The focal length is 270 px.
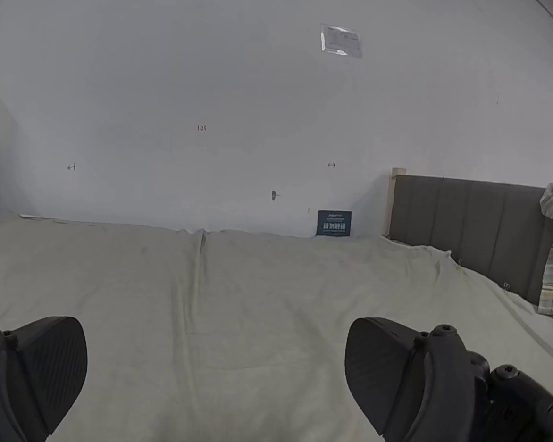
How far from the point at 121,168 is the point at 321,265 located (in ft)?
3.10

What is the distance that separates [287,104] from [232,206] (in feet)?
1.74

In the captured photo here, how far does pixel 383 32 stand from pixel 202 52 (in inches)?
38.59

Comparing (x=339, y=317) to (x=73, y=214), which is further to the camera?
(x=73, y=214)

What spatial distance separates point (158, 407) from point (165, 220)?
0.98 metres

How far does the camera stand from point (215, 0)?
97.9 centimetres

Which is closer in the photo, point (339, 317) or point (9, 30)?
point (339, 317)

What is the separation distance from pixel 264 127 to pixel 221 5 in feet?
2.17

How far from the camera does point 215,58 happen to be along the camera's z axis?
1.04m

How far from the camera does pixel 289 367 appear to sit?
1.244 ft

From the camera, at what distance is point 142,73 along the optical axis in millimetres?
987

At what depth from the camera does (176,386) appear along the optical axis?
304 mm

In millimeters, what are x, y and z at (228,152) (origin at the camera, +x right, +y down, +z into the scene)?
(-208, -301, 1141)

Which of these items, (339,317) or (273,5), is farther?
(273,5)

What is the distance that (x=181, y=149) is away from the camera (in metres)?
1.10

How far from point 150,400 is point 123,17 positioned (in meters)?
1.50

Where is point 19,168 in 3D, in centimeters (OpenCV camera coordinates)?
(-132.9, -25.2, 92.7)

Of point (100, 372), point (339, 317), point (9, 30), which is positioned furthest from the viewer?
point (9, 30)

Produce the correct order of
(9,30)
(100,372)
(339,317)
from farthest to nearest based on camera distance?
1. (9,30)
2. (339,317)
3. (100,372)

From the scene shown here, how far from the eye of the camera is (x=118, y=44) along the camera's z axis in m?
0.93

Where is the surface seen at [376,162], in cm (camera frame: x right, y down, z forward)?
(50.9, -28.0, 128.4)

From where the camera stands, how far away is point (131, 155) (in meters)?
1.05

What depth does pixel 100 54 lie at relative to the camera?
3.007ft
